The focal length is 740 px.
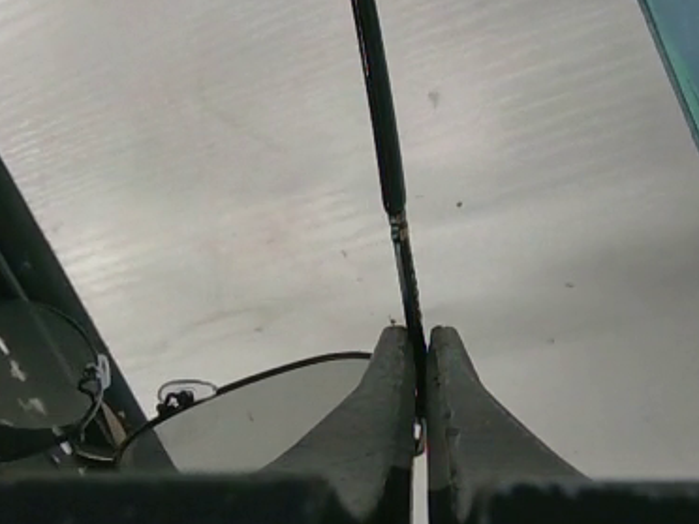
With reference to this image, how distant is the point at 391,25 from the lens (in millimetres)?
204

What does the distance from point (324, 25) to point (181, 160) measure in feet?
0.218

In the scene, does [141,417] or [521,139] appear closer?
[521,139]

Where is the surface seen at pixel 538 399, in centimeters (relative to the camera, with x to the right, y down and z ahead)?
(6.3, 4.6, 23.9)

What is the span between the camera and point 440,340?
0.132 m

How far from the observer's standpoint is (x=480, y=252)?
0.224m

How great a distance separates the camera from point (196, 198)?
9.71 inches

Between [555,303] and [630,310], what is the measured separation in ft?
0.075

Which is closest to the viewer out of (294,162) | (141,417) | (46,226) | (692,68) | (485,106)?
(692,68)

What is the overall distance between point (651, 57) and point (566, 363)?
98 mm

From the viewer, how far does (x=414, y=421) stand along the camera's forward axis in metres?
0.098

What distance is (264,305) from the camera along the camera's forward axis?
25.6 centimetres

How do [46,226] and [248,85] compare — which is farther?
[46,226]

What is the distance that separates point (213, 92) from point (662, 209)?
138 mm

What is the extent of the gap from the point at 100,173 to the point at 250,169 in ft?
0.179

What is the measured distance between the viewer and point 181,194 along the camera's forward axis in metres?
0.248

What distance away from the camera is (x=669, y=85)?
187 mm

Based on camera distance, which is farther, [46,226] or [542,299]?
[46,226]

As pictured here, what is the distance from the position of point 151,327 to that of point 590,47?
180 mm

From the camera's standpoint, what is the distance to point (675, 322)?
0.213 metres

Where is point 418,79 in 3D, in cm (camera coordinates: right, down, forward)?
(2.0, -5.2, 20.8)

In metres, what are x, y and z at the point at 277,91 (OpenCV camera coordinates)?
(-0.021, -0.051, 0.222)

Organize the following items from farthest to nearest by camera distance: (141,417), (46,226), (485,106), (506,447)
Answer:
1. (141,417)
2. (46,226)
3. (485,106)
4. (506,447)
